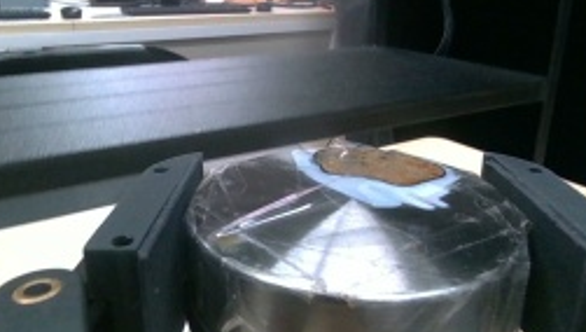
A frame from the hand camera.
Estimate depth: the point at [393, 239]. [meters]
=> It's about 0.078m away.
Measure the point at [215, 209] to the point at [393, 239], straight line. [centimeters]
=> ~3.0cm
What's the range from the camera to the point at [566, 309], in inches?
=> I'd say 3.0in.
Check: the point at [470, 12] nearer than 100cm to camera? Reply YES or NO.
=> NO
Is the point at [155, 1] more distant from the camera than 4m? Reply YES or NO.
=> NO
